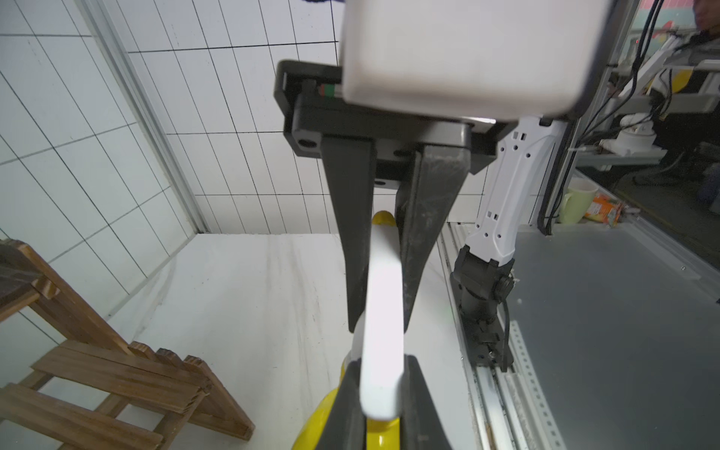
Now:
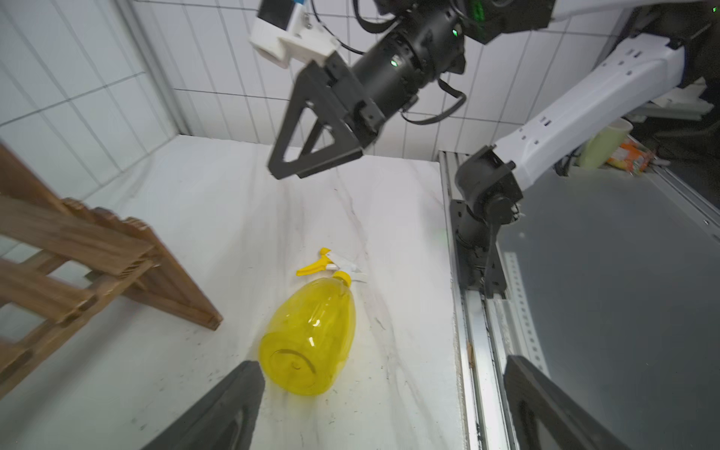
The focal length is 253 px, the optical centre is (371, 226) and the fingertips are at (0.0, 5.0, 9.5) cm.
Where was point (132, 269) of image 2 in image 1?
[191, 404]
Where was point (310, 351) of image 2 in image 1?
out of view
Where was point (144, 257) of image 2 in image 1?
[200, 390]
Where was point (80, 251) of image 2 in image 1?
[146, 392]
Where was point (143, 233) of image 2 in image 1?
[199, 369]
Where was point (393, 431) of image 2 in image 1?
out of view
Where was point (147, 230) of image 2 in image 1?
[203, 366]
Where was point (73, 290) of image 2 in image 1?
[146, 434]
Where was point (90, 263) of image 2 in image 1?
[156, 403]
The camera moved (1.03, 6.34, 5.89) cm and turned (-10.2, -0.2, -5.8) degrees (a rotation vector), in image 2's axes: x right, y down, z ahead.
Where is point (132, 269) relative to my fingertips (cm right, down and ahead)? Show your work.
Match in image 1: (191, 404)
Lens distortion: small
With the camera's turn undone = (191, 404) rotated by (10.2, 0.2, 5.8) degrees = (196, 327)
Shift in x = 196 - 132 = 64 px
Pixels from centre = 196 - 371 = -175 px
Depth = (focal length × move right - pixels from centre × move ahead) / shift = (253 × 1.03 - (-175) × 5.89) / 64 = (260.59 - (-1030.75)) / 64 = 1291.34 / 64 = 20.2 cm
Right of the camera ≈ -19.2 cm
Down from the camera ≈ 3.2 cm
Offset = (right, down, depth) - fingertips = (-19.2, 3.2, 20.2) - (0.0, 5.0, 9.5) = (-19.2, -1.8, 10.7) cm
Between the fingers? no
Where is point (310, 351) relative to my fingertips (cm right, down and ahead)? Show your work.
Match in image 1: out of view, so can't triangulate
Depth ≈ 22.1 cm
Right of the camera ≈ -5.4 cm
Down from the camera ≈ 10.3 cm
Offset = (right, down, depth) - fingertips = (-5.4, 10.3, 22.1) - (0.0, 5.0, 9.5) = (-5.4, 5.3, 12.6) cm
Between the fingers? no
